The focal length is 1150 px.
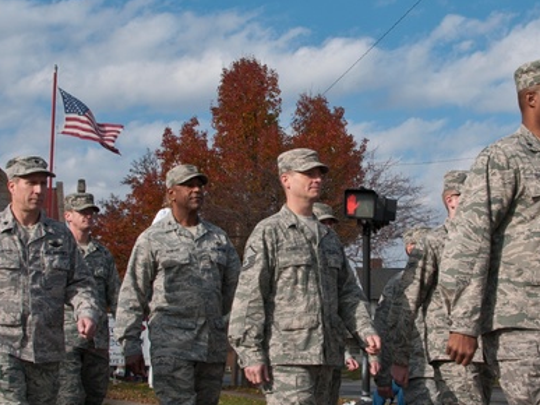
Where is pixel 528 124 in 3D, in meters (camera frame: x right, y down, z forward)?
(1.18, -0.35, 5.18)

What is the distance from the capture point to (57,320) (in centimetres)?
656

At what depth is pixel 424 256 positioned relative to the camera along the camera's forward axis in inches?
279

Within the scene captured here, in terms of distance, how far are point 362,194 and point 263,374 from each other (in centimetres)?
731

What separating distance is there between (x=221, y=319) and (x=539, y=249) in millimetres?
2672

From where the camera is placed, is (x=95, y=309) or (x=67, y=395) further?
(x=67, y=395)

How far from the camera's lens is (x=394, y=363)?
711 centimetres

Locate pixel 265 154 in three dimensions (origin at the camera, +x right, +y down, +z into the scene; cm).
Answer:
(-10, -126, 3023)

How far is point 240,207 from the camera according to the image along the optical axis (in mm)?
29066

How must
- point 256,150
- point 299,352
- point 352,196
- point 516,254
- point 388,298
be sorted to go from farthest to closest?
point 256,150 → point 352,196 → point 388,298 → point 299,352 → point 516,254

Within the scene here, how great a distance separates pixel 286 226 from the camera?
6.30m

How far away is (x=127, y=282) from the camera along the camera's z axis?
284 inches

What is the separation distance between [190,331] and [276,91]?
25063 mm

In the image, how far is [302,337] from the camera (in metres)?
6.03

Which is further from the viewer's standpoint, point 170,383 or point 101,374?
point 101,374

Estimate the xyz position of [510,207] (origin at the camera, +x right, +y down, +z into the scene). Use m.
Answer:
(1.06, 0.02, 5.00)

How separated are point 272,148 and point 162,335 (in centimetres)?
2343

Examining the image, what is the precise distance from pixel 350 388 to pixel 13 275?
70.6 feet

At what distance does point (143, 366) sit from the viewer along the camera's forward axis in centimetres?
682

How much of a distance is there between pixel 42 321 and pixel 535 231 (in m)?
2.89

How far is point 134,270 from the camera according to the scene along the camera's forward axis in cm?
719

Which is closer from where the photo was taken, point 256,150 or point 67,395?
point 67,395

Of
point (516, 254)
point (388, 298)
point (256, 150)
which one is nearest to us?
point (516, 254)
